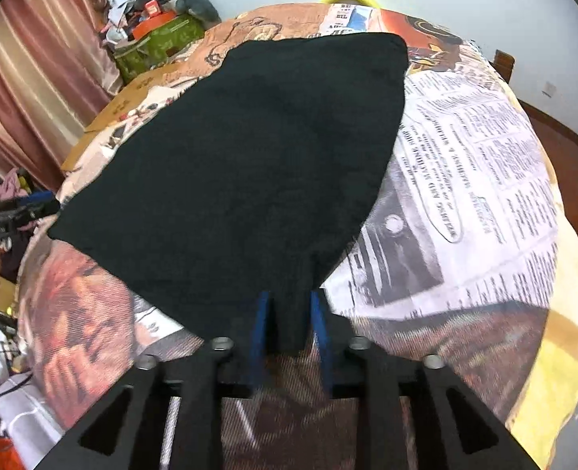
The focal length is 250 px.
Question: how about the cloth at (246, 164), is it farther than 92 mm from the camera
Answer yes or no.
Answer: yes

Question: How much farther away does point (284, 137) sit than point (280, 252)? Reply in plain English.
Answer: Estimated 50 mm.

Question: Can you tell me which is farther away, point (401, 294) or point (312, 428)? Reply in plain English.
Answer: Point (401, 294) is farther.

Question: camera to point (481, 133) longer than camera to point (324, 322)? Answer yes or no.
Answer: yes

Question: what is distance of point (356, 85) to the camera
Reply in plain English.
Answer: Roughly 198 mm.

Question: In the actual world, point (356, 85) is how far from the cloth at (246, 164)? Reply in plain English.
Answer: The distance is about 134 mm.

